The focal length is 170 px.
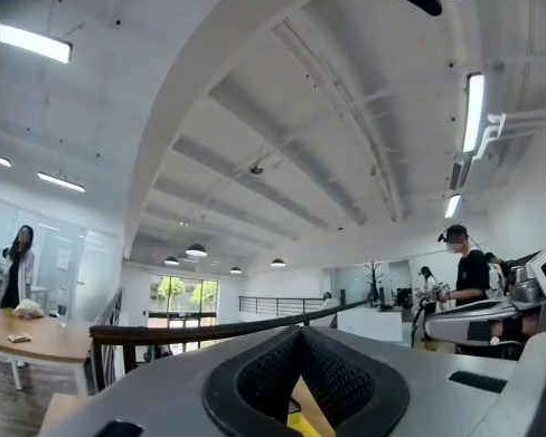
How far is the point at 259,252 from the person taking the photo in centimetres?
718.2

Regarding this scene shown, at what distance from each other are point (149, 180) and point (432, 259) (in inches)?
244.16

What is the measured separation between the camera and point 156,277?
18.431 feet

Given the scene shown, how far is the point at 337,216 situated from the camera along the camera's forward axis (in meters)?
5.271

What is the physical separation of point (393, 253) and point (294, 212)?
3.234 m

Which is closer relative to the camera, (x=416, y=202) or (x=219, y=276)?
(x=416, y=202)

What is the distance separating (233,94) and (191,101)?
5.289ft

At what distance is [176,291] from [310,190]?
6.110m

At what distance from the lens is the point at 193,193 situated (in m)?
4.317

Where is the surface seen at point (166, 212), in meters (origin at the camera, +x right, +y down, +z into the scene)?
(-3.240, -0.240, 4.833)

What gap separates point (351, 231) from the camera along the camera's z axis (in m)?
5.270

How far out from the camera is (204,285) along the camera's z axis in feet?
21.235

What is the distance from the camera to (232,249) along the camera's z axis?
695.6 cm

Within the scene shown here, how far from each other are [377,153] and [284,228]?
4.136 m

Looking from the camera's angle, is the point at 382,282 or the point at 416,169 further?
the point at 382,282

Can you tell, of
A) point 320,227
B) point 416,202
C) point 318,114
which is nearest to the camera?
point 318,114

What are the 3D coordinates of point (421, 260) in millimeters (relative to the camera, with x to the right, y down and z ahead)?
(4291, 1119, 3707)

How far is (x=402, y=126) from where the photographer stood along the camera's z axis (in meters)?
1.987

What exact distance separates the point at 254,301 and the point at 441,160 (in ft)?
23.891

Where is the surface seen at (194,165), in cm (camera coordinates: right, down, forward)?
(-165.7, -112.4, 345.2)

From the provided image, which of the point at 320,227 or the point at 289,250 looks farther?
the point at 289,250

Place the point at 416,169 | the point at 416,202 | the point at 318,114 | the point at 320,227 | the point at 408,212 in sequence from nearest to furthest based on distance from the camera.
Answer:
the point at 318,114
the point at 416,169
the point at 416,202
the point at 408,212
the point at 320,227

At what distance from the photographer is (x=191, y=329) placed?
70.7cm
